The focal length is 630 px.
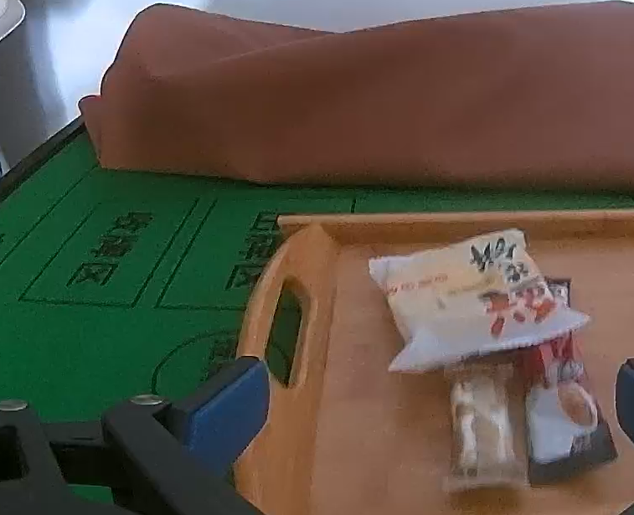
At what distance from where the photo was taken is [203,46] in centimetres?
54.6

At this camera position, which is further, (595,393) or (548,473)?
(595,393)

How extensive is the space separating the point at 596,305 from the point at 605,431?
119 millimetres

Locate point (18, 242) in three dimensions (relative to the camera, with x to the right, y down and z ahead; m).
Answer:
(-0.256, -0.009, 0.488)

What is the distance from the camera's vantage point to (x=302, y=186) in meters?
0.53

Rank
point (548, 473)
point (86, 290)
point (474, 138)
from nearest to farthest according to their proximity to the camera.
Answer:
1. point (548, 473)
2. point (86, 290)
3. point (474, 138)

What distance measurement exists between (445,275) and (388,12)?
71.6 centimetres

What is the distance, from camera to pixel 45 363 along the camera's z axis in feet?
1.15

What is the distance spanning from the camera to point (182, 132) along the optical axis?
1.763 feet

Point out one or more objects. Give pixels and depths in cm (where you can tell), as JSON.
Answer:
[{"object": "wooden tray", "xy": [533, 220]}, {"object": "clear-wrapped bar", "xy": [485, 430]}, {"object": "white packet", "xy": [476, 305], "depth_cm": 28.8}, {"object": "red sachet", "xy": [560, 407], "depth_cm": 25.4}]

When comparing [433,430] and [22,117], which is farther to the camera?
[22,117]

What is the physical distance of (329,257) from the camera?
39.6cm

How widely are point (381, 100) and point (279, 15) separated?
0.53 m

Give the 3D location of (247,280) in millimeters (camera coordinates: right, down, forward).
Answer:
(-46, 16, 415)

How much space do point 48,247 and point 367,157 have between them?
0.900ft

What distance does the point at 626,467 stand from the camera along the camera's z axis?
236 mm

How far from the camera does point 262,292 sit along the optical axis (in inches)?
12.60

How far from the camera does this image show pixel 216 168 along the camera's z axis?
54.6 cm
